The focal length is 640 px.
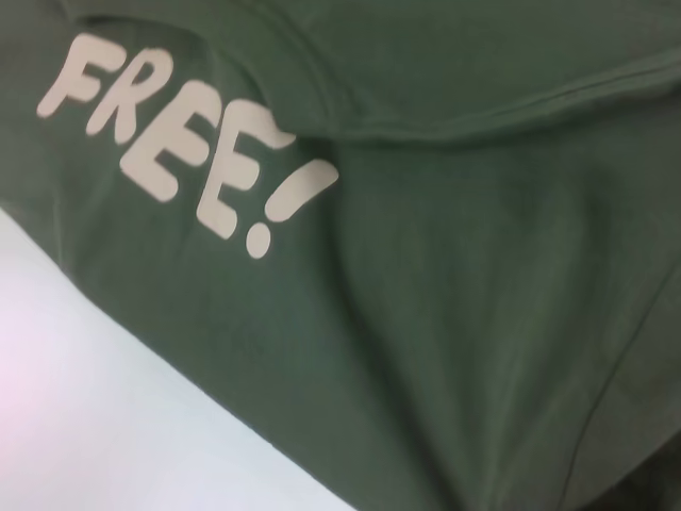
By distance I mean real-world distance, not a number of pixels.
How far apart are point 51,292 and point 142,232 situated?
68 millimetres

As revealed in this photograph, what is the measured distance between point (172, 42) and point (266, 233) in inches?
4.51

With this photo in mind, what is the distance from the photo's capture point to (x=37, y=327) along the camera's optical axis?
32.9cm

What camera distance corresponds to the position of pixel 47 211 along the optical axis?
325mm

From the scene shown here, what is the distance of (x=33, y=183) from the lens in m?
0.33

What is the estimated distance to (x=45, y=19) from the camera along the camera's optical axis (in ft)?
1.16

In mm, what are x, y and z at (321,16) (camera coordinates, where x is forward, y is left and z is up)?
(277, 11, 103)

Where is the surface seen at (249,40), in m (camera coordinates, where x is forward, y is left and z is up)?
(0.289, 0.043, 0.096)

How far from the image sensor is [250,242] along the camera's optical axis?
27.3 centimetres

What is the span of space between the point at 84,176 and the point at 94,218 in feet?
0.09

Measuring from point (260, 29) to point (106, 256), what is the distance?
0.13 m

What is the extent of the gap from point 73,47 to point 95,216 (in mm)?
99

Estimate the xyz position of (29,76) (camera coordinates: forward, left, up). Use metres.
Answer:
(0.352, 0.172, 0.098)

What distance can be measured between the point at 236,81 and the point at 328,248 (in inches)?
3.62

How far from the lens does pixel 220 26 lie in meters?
0.30

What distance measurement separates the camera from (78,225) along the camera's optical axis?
1.022 feet

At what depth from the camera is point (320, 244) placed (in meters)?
0.26

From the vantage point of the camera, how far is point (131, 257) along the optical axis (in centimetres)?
29.8
